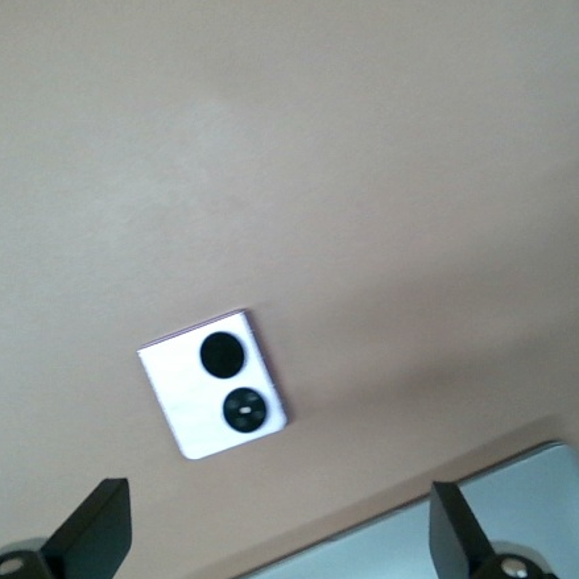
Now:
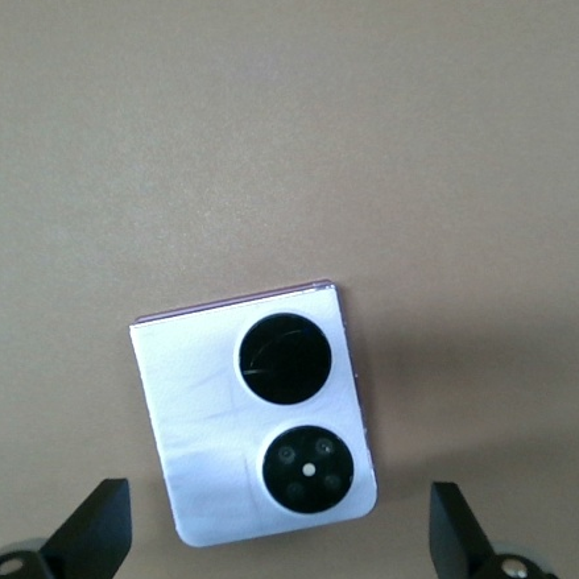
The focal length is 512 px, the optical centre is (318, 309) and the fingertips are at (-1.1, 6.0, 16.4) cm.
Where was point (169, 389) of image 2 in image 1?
[164, 380]
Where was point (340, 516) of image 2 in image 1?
[267, 431]
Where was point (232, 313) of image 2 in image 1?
[192, 335]
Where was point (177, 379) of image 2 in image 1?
[167, 374]
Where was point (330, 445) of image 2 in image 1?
[254, 395]
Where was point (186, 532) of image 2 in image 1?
[189, 452]
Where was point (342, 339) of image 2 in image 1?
[250, 340]
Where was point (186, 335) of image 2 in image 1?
[168, 351]
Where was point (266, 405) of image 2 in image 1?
[218, 380]
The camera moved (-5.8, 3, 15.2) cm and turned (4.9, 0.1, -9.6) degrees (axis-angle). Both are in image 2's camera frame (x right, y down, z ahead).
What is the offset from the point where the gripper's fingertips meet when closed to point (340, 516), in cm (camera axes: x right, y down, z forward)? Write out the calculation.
Match in image 1: (267, 431)
Lens distortion: small
With the camera's turn undone = (267, 431) rotated by (-4.9, -0.1, 9.6) degrees = (241, 468)
Parallax in x = 241 - 340 = -99 px
Pixels from centre = 241 - 318 = -77 px
Depth = (focal length · move right - pixels from centre · move ahead) / parallax = (512 · (-5.8) - (-77) · 15.2) / (-99) = (-2969.6 - (-1170.4)) / (-99) = -1799.2 / (-99) = 18.2 cm
Right of the camera = (x - centre x) · depth / focal length = (340 - 318) · 18.2 / 512 = 0.8 cm
Down from the camera = (y - centre y) · depth / focal length = (516 - 309) · 18.2 / 512 = 7.4 cm
Offset = (right, down, depth) - fingertips = (0.8, 7.4, 18.2) - (-1.1, 6.0, 16.4) = (1.9, 1.4, 1.8) cm
Between the fingers? no
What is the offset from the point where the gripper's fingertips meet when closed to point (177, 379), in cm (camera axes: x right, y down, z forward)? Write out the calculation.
Match in image 1: (167, 374)
Lens distortion: small
With the camera's turn undone = (167, 374) rotated by (-4.9, -0.1, 9.6) degrees = (152, 392)
Parallax in x = 152 - 177 = -25 px
Pixels from centre = 152 - 318 = -166 px
Depth = (focal length · move right - pixels from centre · move ahead) / parallax = (512 · (-5.8) - (-166) · 15.2) / (-25) = (-2969.6 - (-2523.2)) / (-25) = -446.4 / (-25) = 17.9 cm
Right of the camera = (x - centre x) · depth / focal length = (177 - 318) · 17.9 / 512 = -4.9 cm
Down from the camera = (y - centre y) · depth / focal length = (379 - 309) · 17.9 / 512 = 2.4 cm
Offset = (right, down, depth) - fingertips = (-4.9, 2.4, 17.9) - (-1.1, 6.0, 16.4) = (-3.8, -3.6, 1.5) cm
Between the fingers? no
